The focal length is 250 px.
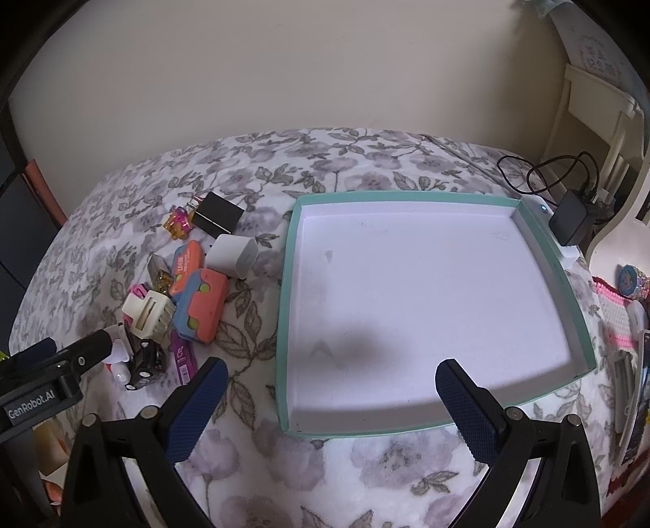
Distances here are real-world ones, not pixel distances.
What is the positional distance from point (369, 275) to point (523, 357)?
167 mm

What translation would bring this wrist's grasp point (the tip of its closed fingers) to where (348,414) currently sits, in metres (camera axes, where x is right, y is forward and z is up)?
(0.013, 0.036, -0.057)

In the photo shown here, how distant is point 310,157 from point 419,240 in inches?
9.04

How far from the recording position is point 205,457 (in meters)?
0.149

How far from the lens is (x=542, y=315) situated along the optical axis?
18.7cm

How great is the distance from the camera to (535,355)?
168mm

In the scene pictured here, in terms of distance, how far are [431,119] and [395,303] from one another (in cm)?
41.9

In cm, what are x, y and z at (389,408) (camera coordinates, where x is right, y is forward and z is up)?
(4.4, 16.5, -9.0)

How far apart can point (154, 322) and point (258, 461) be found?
0.154 meters

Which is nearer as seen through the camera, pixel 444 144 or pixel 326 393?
pixel 326 393

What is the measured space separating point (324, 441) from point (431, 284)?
162 mm

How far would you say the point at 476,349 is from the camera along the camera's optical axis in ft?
0.595

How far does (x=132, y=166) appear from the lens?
0.508 meters

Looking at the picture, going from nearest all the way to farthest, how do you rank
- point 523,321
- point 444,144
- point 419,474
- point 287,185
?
point 419,474
point 523,321
point 287,185
point 444,144

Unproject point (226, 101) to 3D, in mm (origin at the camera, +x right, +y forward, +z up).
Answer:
(-229, 406, 409)

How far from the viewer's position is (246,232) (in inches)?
10.98

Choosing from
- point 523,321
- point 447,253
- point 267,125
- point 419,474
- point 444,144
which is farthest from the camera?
point 267,125

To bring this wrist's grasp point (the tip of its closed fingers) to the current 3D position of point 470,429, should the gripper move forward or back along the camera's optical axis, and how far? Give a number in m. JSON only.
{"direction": "back", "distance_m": 0.061}

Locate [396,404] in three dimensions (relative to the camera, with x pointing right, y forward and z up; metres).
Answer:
(0.050, 0.167, -0.088)

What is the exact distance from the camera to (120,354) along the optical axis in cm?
16.4

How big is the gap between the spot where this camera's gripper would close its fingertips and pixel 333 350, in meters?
0.066

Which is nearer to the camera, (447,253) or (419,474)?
(419,474)

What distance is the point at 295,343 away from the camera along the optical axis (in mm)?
198

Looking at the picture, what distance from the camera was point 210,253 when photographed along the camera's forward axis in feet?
0.762

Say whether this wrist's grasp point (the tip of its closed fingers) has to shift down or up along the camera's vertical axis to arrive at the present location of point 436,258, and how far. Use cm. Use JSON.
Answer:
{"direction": "up", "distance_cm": 6.4}

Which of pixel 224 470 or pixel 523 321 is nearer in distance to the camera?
pixel 224 470

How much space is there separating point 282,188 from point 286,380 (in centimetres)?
25.7
